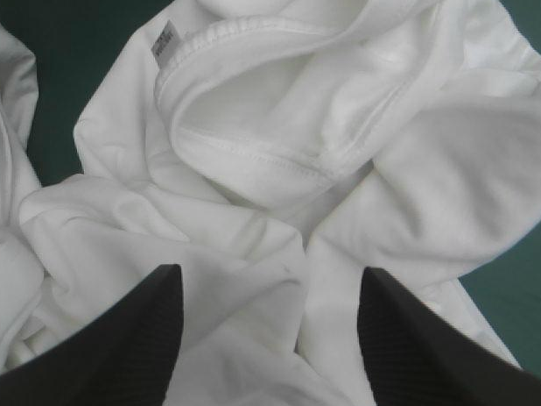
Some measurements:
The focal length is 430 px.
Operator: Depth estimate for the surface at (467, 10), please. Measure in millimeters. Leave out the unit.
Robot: 190
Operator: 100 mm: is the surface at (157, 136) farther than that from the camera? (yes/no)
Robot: yes
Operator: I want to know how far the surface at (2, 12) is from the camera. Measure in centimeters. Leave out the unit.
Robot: 23.2
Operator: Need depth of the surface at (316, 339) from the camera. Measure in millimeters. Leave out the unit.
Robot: 181
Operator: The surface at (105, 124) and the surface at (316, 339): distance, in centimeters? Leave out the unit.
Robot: 14.4
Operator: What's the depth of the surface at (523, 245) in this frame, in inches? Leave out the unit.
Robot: 7.4
